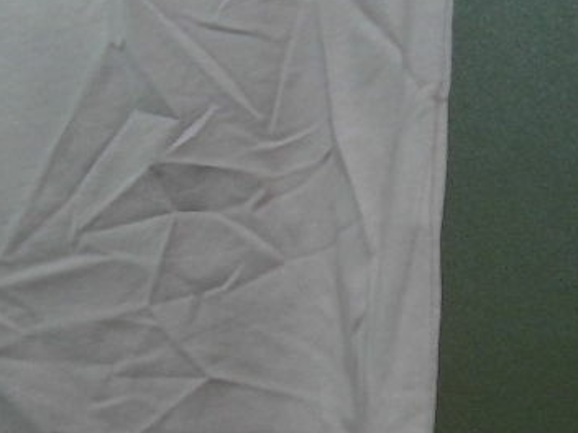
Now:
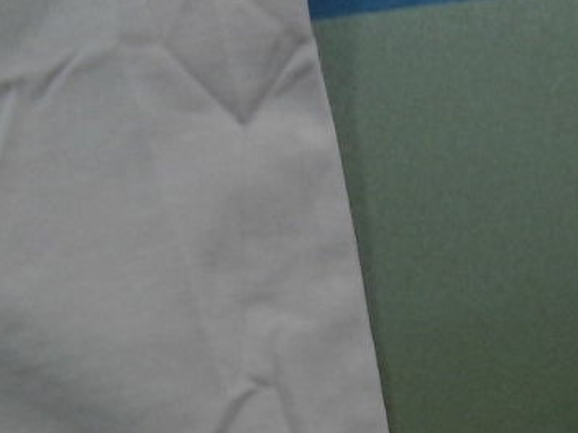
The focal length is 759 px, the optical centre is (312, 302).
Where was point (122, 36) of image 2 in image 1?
out of view
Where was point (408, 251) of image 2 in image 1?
out of view
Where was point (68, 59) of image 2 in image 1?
out of view
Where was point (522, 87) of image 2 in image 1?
out of view
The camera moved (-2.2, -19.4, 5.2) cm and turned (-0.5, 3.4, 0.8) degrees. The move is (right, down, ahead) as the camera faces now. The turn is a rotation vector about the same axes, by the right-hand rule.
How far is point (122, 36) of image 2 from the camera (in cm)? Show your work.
Match in image 1: out of view, so can't triangulate
Estimated depth ~ 19.0 cm
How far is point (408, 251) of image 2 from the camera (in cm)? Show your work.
Match in image 1: out of view, so can't triangulate
Estimated depth ~ 18.2 cm
